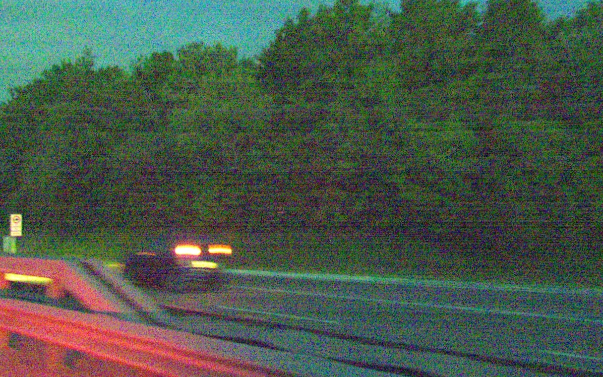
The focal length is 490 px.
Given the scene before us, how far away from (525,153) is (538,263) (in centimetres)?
404

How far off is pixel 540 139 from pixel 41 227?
3703cm

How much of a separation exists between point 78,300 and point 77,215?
2548 centimetres

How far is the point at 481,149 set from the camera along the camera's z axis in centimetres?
2111

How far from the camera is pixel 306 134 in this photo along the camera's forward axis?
1140 inches

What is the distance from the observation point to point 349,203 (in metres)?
23.4

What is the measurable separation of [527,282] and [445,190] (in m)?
6.23

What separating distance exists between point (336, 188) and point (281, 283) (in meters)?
8.28

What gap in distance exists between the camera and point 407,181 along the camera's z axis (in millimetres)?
21223

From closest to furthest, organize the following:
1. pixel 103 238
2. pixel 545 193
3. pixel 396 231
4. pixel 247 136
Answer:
pixel 545 193
pixel 396 231
pixel 247 136
pixel 103 238

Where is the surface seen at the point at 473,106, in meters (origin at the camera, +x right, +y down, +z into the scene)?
(7.67, -3.57, 23.46)

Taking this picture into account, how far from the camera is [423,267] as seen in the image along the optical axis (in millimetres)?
19883

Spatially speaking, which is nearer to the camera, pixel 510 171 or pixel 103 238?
pixel 510 171

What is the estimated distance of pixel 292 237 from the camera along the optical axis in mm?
24739

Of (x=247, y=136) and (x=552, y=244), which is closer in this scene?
(x=552, y=244)

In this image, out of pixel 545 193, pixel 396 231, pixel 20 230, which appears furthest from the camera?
pixel 20 230

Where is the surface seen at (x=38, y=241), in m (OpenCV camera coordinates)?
(-20.78, 4.05, 37.08)

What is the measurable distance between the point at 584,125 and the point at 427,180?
6428mm

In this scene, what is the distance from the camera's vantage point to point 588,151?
20722 mm

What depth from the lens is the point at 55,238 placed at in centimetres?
3656

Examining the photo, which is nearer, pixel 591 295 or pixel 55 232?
pixel 591 295

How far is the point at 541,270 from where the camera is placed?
18.5 metres

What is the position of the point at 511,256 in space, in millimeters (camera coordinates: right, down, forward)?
(7704, 2489, 19142)
